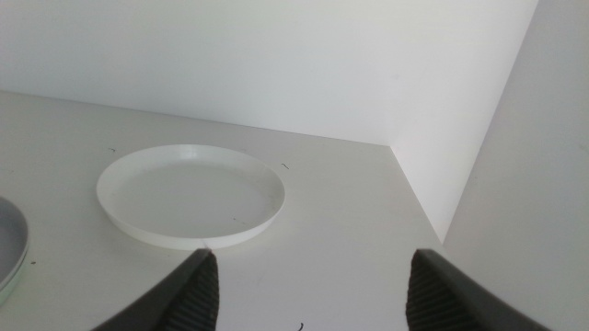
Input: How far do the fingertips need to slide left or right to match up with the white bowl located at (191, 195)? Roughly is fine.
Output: left: 0.12 meters
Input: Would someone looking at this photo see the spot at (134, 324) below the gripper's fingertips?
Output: yes
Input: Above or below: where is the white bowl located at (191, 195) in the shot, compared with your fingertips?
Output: above
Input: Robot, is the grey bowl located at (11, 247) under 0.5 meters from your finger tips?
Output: yes
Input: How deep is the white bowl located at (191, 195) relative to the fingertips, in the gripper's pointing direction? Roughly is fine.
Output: around 0.31 meters
